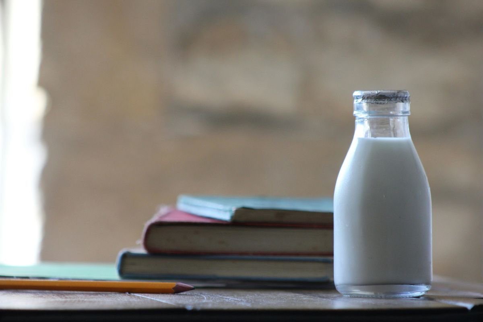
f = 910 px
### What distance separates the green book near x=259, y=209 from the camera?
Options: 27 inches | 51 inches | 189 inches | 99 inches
27 inches

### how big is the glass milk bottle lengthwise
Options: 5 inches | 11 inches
5 inches

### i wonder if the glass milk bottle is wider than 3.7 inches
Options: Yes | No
No

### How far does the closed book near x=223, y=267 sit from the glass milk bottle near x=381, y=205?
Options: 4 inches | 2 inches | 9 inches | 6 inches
6 inches

